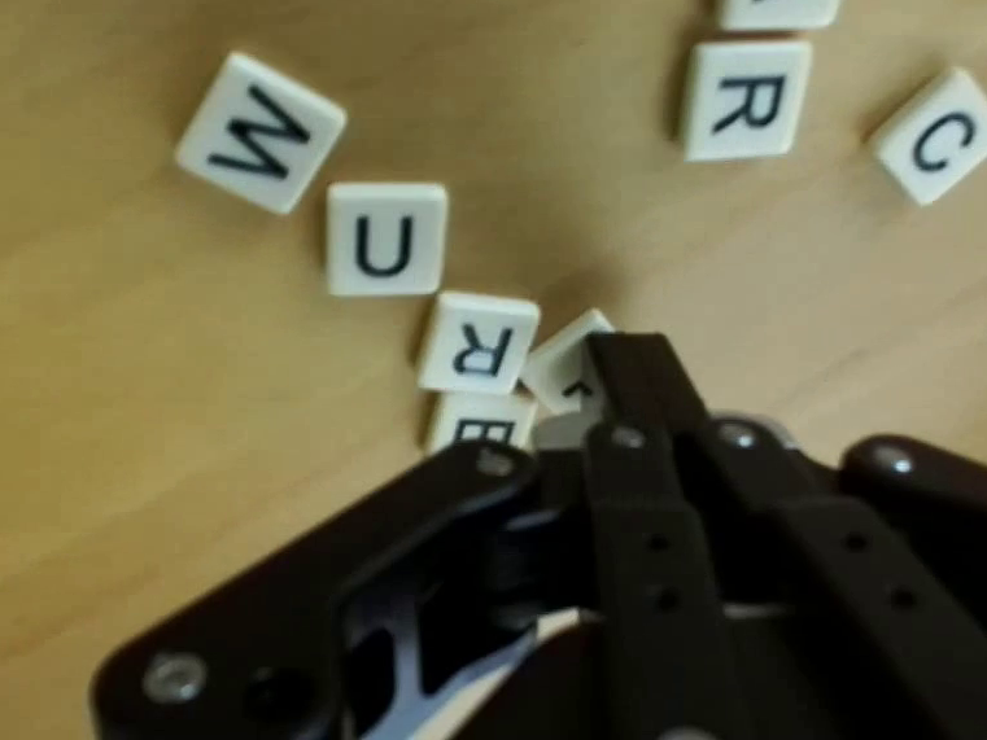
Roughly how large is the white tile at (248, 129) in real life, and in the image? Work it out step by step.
Actual size ~ 1.8 cm
Edges: (201, 104), (318, 167)
Size in the image = sqrt((318 - 201)**2 + (167 - 104)**2) = 133 px
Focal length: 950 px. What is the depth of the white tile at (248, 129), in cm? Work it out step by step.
Distance = focal length * actual size / size in the image = 950 * 1.8 / 133 = 12.9 cm
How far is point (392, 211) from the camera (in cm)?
14.5
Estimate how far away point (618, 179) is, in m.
0.156
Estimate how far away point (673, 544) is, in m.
0.097
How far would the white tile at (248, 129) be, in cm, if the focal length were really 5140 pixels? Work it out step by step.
Distance = focal length * actual size / size in the image = 5140 * 1.8 / 133 = 69.6 cm
